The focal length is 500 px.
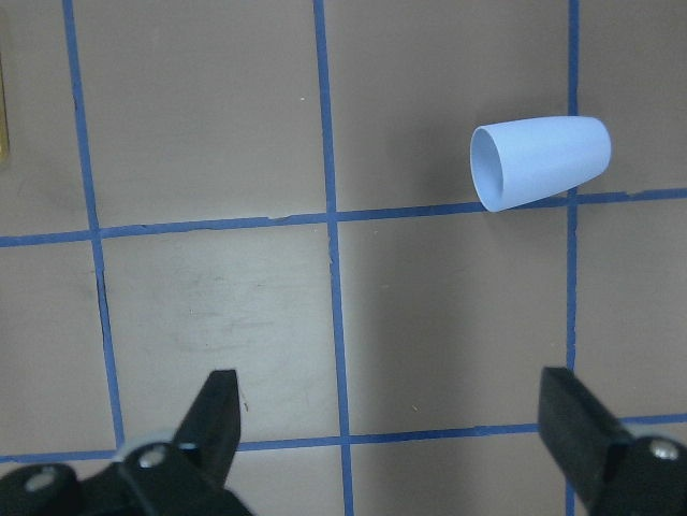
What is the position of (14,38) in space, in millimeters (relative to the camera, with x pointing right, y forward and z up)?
(-332, 490, 214)

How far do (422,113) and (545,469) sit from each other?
406mm

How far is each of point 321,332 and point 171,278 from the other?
166mm

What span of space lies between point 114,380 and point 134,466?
1.646 ft

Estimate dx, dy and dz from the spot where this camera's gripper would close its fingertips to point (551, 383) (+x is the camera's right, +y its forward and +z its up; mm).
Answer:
(42, -25, 5)

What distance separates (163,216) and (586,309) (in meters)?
0.450

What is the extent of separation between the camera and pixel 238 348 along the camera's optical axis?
0.534 m

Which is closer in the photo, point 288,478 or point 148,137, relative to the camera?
point 148,137

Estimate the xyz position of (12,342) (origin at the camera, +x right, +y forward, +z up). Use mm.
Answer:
(-362, 533, -91)

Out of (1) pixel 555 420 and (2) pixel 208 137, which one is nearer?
(1) pixel 555 420

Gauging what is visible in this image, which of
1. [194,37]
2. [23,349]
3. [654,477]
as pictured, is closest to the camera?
[654,477]

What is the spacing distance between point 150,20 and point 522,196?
39.1cm

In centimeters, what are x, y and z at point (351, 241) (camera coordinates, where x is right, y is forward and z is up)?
(-0.1, 51.8, 1.6)

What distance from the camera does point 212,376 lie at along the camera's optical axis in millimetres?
138

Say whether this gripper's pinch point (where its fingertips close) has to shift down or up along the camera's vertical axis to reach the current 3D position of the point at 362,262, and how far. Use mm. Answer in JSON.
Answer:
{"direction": "up", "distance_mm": 32}

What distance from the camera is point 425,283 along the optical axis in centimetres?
52.4

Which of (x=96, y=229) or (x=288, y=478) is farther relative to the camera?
(x=288, y=478)

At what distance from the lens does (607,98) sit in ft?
1.635

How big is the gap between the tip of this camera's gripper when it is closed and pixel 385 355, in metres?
0.382

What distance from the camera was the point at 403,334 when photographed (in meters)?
0.531

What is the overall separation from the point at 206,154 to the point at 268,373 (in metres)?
0.237

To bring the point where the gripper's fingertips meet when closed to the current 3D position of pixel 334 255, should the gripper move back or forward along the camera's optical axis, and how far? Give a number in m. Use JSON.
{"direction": "forward", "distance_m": 0.361}

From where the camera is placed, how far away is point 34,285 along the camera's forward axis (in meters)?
0.524

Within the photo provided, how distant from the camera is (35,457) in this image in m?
0.551

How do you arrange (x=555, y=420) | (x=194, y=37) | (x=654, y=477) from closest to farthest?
(x=654, y=477) → (x=555, y=420) → (x=194, y=37)

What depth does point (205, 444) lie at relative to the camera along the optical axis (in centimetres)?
11.3

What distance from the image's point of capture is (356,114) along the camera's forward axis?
0.501 m
